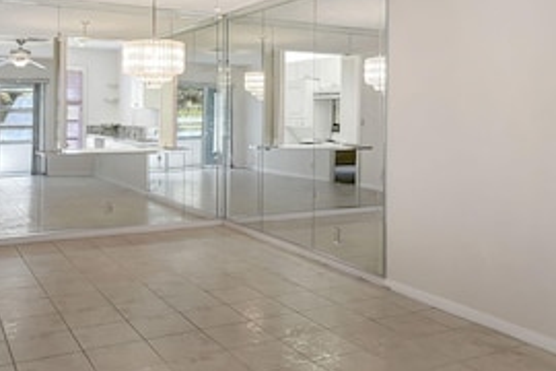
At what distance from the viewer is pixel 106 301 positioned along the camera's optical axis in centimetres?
416

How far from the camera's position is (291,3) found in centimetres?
553

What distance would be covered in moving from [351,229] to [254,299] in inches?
49.7

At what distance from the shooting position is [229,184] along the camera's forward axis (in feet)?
22.5

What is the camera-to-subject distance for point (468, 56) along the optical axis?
3.80 meters

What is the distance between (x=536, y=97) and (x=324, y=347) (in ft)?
6.08

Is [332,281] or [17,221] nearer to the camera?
[332,281]

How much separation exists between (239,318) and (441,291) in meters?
1.36

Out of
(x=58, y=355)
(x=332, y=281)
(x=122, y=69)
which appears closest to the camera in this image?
(x=58, y=355)

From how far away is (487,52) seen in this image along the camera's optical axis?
12.1 feet

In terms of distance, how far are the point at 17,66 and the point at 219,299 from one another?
11.7 ft

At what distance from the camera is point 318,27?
525 cm

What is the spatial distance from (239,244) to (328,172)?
4.06 feet

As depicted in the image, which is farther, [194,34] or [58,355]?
[194,34]

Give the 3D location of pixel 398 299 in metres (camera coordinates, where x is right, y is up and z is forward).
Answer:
(0.83, -0.76, 4.38)

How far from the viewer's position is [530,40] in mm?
3413

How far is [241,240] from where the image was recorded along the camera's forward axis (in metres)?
6.18

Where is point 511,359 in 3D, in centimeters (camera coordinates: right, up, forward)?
(124, -89, 344)

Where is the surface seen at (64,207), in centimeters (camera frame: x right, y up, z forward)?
(-249, -22, 691)

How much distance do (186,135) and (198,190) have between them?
685 mm

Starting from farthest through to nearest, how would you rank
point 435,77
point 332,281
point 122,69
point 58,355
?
1. point 122,69
2. point 332,281
3. point 435,77
4. point 58,355

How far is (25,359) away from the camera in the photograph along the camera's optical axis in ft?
10.6
